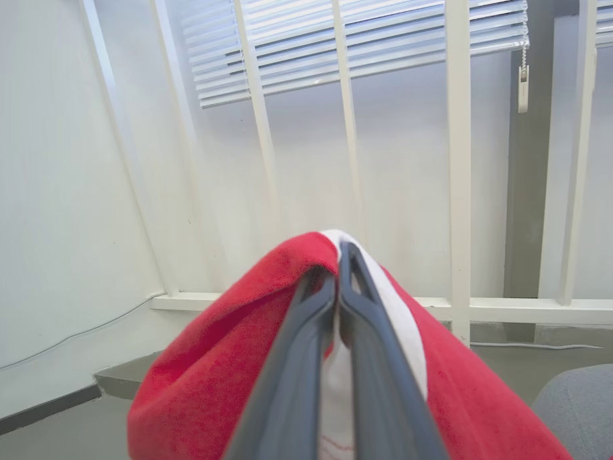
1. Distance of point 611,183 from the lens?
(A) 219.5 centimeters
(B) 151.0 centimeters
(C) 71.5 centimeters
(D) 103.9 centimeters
C
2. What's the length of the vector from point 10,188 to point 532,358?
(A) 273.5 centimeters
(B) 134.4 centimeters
B
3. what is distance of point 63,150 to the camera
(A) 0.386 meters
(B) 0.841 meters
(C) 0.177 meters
B
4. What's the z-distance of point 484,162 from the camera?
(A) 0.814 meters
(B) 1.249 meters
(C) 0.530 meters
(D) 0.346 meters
A
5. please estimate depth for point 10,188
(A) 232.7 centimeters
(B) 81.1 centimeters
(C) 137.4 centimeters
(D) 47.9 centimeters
B
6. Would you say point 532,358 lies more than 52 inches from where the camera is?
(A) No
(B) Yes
A
